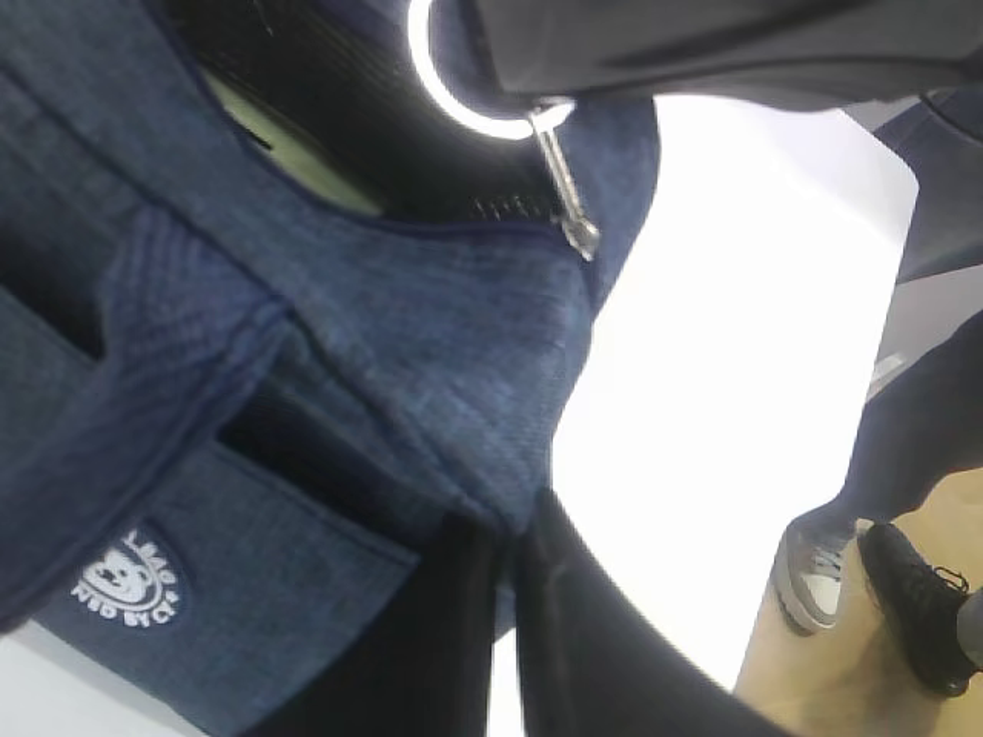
**Question:** Relative to the gripper's current aim, how far over and up or down is the white round logo?
**Answer:** Left by 7.1 centimetres, then down by 1.9 centimetres.

**Question:** how far do the fingers have to go forward to get to the white round logo
**Answer:** 1.9 centimetres.

